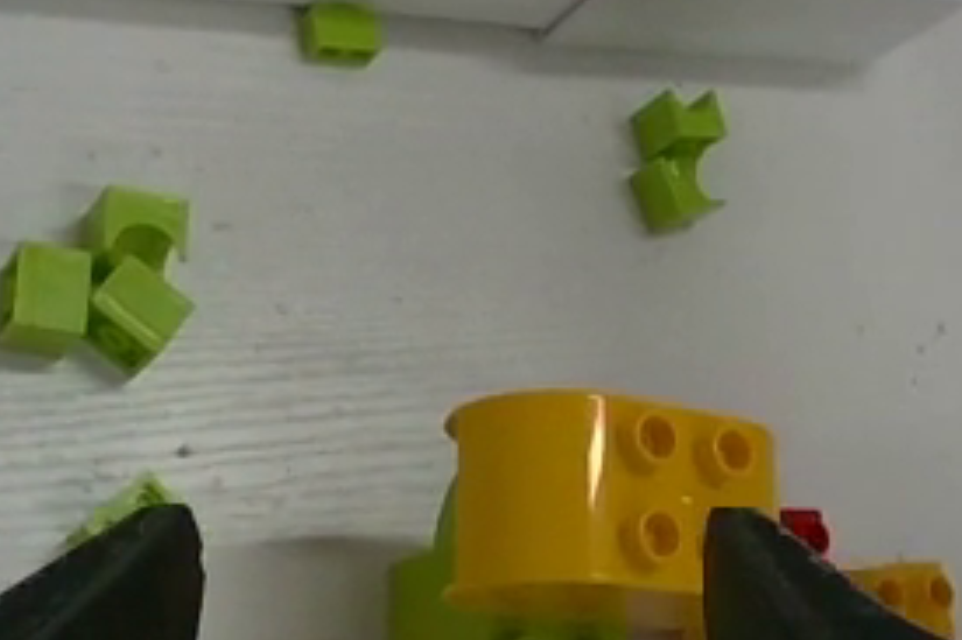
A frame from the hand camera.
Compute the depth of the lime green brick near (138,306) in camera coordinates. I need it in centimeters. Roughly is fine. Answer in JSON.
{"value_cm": 25}
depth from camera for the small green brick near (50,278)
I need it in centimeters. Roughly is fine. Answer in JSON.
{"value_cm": 24}
